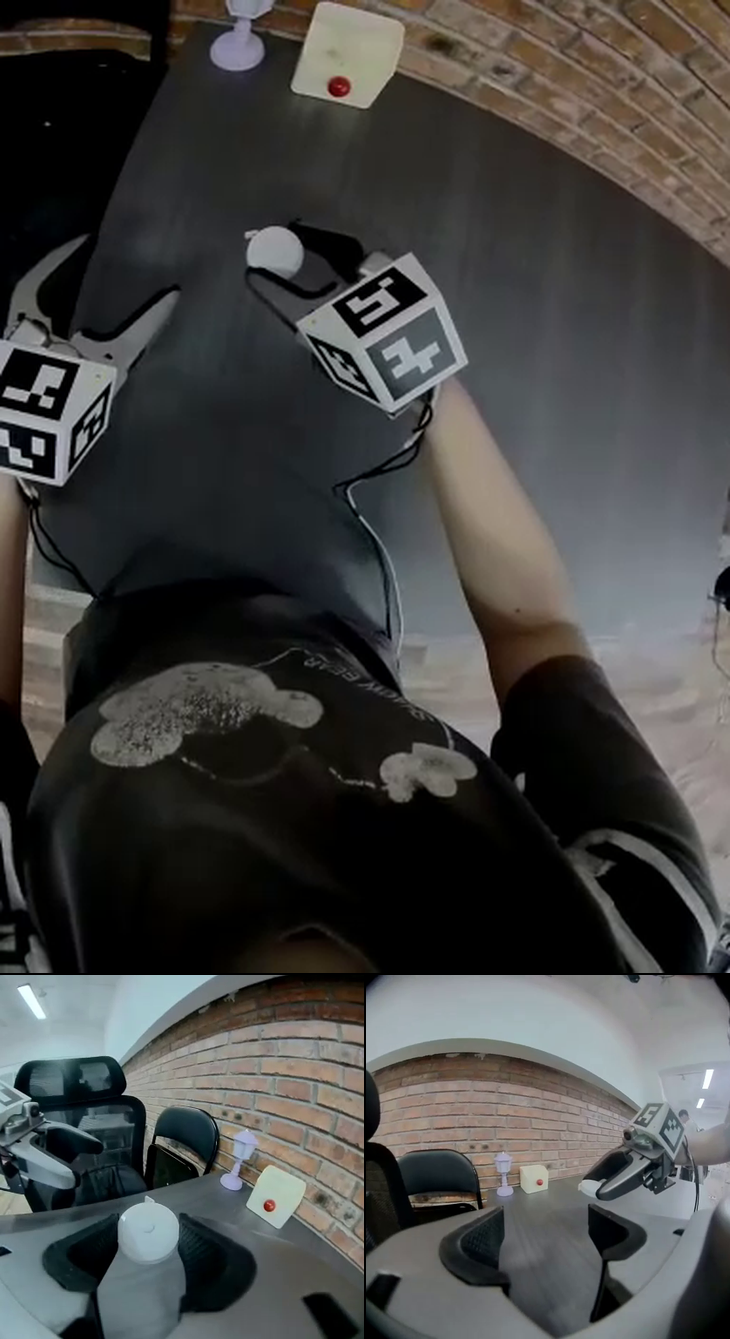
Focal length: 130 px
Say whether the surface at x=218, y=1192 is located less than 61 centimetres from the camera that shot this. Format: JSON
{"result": true}
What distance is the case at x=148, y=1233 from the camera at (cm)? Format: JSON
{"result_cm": 9.1}
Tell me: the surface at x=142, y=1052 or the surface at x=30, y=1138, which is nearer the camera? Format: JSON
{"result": "surface at x=30, y=1138"}
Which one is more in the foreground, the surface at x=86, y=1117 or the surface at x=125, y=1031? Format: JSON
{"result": "surface at x=86, y=1117"}
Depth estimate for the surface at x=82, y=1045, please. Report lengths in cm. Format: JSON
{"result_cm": 194.3}
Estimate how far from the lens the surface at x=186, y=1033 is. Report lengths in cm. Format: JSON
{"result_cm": 54.2}
